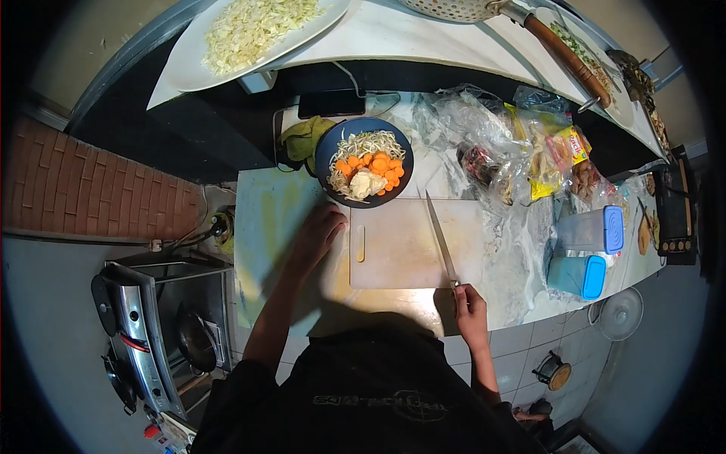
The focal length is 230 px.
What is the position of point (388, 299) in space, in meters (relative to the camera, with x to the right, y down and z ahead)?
(0.063, 0.160, 0.478)

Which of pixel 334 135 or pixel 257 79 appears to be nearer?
pixel 257 79

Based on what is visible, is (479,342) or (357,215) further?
(357,215)

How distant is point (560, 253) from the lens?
46.1cm

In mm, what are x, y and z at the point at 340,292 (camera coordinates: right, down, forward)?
(-42, 147, 492)

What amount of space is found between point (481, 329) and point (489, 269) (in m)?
0.17

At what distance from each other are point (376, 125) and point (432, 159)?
0.15m

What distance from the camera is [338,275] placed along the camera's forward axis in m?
0.49

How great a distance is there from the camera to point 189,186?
1206mm

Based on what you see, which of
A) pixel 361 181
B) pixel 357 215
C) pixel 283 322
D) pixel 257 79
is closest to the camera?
pixel 257 79

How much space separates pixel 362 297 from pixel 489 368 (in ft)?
1.00

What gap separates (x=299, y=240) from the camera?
17.25 inches

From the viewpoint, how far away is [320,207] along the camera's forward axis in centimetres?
45.9

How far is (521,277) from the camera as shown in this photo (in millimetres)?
465

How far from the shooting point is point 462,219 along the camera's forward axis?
1.568ft

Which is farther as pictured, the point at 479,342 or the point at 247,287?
the point at 247,287

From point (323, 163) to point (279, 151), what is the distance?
0.368 feet

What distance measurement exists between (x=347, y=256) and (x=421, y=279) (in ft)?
0.54

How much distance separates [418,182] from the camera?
495 mm

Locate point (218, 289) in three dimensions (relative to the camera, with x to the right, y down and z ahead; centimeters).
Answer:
(-90.0, 41.6, 125.2)

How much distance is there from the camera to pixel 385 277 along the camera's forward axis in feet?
1.55

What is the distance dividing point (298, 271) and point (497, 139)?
20.43 inches

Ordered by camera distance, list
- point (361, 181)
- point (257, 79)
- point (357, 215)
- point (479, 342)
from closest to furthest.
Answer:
point (257, 79) → point (479, 342) → point (361, 181) → point (357, 215)
